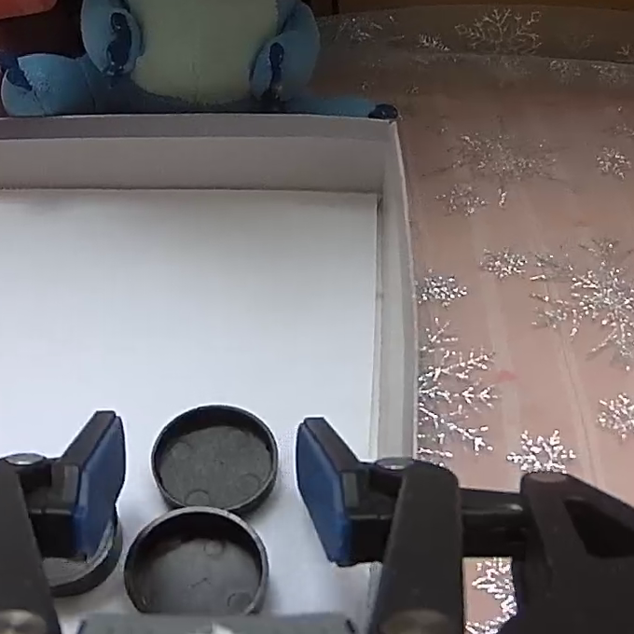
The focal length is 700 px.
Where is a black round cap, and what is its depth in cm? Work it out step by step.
Position in the image: (214, 457)
Opposite edges: (151, 452), (278, 464)
Apparent size = sqrt((278 - 151)**2 + (464 - 452)**2) = 128 px
Real size ~ 3.4 cm
Depth = focal length * real size / apparent size = 700 * 3.4 / 128 = 18.6 cm
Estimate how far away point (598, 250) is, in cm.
22.7
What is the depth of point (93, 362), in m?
0.214
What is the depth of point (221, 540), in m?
0.159
